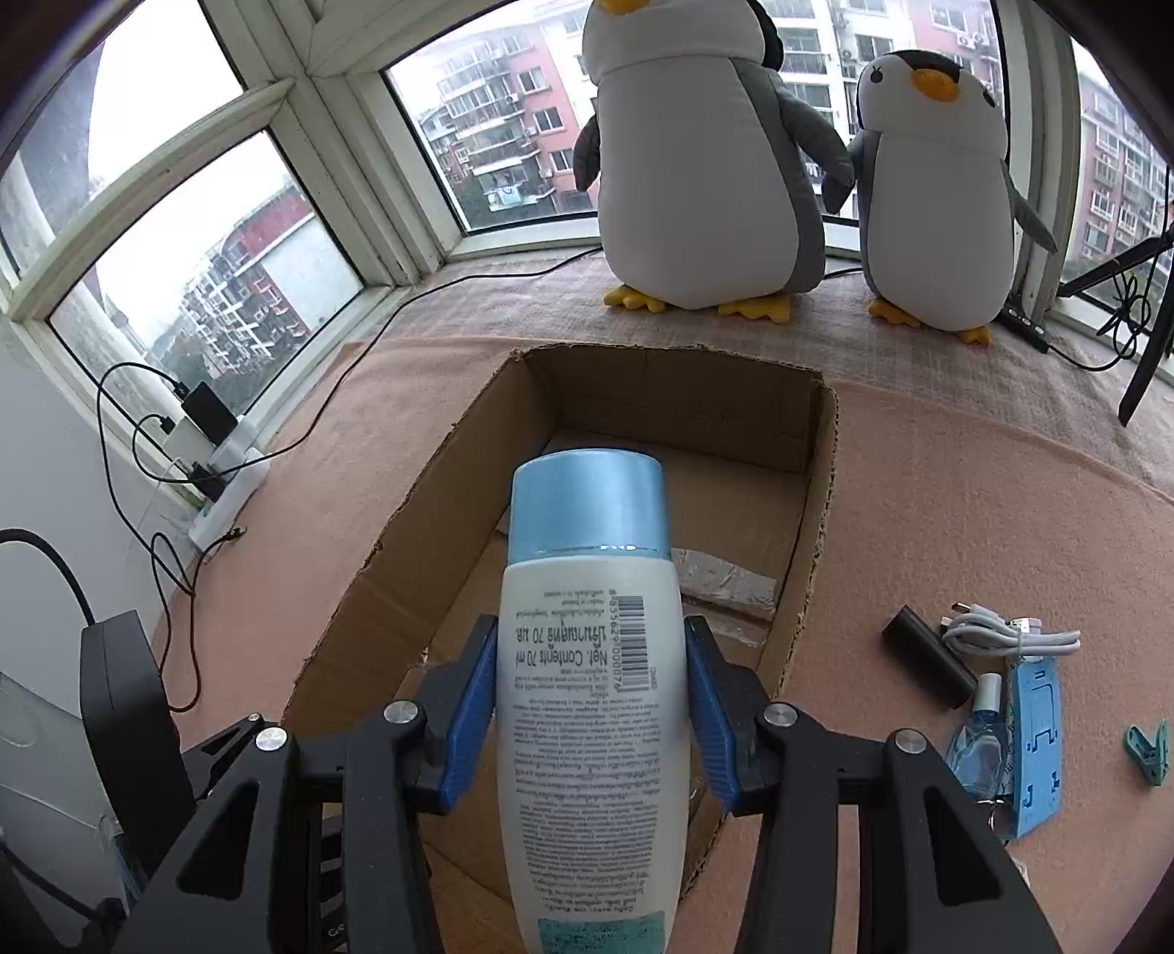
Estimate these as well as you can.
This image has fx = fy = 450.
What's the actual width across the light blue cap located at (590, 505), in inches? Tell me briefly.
Around 1.6in, I'd say.
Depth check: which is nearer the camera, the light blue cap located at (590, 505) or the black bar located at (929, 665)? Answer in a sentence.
The light blue cap sits closer.
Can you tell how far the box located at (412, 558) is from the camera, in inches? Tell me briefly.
About 8.1in.
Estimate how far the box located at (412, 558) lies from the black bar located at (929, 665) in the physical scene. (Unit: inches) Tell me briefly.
About 9.4in, straight-line.
